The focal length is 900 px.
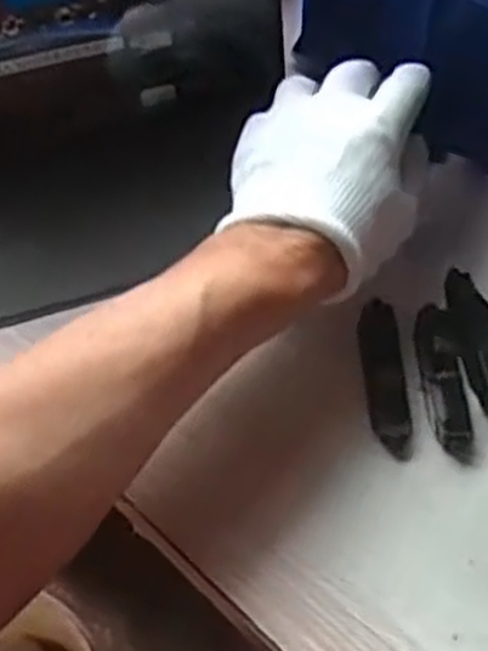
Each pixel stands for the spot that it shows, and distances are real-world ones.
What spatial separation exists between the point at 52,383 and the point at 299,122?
20.4 cm

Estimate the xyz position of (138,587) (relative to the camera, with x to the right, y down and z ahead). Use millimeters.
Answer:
(-136, 337, 1149)

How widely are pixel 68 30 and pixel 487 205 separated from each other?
0.841 ft

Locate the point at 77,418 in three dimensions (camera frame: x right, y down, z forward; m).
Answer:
(-0.065, 0.036, 0.346)

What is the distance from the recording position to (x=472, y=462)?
0.44 m

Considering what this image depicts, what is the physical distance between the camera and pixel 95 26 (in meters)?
0.52

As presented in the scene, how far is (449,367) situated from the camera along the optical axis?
45.8 centimetres

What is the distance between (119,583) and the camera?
3.783 feet

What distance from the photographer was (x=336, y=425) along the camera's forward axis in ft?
1.45

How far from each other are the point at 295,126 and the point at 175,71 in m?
0.11

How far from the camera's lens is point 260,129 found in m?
0.48

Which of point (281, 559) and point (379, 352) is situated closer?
point (281, 559)

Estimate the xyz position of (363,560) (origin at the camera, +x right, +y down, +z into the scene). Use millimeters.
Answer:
(54, 107, 410)

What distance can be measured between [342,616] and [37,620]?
0.59 meters

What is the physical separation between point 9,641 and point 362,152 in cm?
85.0

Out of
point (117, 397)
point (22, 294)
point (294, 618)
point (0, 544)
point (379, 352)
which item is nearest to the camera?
point (0, 544)

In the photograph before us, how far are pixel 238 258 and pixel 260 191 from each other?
0.186 ft

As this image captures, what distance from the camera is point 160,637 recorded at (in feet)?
3.67

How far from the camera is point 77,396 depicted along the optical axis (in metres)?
0.35

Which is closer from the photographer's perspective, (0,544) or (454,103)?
(0,544)

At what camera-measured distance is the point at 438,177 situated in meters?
0.54

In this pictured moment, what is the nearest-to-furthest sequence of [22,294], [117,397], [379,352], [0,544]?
[0,544] < [117,397] < [379,352] < [22,294]

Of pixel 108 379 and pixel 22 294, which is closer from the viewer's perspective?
pixel 108 379
